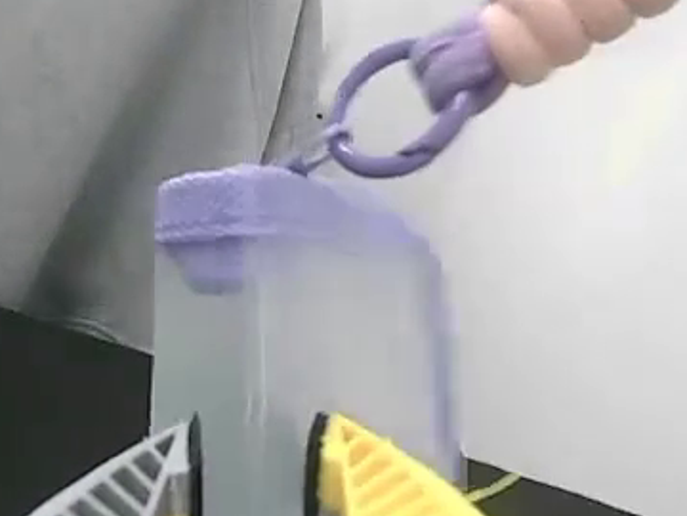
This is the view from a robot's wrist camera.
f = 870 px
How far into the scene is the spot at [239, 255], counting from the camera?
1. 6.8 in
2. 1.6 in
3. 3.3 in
1.
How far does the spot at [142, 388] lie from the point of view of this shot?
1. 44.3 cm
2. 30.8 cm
1.
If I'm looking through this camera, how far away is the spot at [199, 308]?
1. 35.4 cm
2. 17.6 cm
2.
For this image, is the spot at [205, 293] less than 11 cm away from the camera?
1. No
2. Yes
1.
